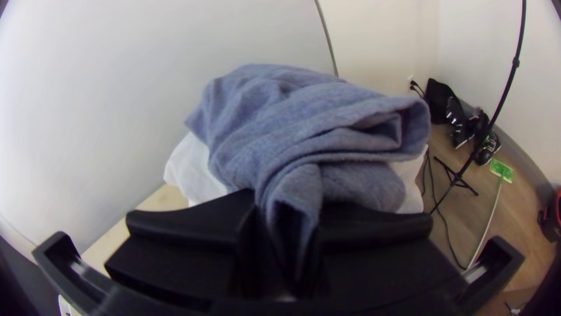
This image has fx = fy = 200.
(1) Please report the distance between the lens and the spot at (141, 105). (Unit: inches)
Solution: about 16.3 in
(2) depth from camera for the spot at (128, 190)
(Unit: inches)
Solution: about 19.8 in
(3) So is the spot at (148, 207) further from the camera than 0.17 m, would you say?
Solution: yes
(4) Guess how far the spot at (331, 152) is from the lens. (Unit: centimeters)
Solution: about 8.1 cm
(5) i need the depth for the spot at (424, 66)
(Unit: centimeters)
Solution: about 97.7 cm
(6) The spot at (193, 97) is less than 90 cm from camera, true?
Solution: yes
